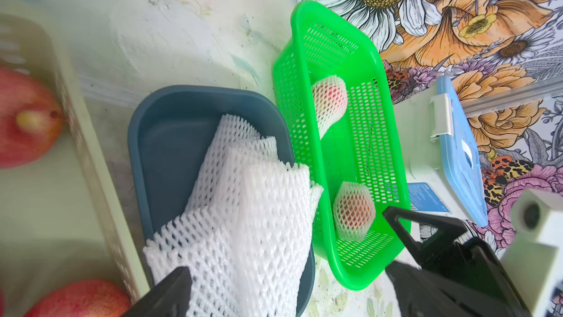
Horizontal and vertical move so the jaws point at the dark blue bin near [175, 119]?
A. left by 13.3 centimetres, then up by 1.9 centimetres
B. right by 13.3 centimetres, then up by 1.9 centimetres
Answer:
A
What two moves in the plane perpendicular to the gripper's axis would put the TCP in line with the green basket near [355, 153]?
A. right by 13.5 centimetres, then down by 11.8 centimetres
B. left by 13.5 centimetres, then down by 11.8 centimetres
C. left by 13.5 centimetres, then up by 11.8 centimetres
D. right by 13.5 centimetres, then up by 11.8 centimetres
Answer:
A
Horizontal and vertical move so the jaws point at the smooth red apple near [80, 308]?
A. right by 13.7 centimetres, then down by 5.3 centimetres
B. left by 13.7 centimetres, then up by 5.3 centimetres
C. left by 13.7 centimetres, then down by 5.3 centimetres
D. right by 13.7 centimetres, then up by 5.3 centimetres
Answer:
C
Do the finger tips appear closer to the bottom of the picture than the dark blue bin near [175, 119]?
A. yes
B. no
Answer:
A
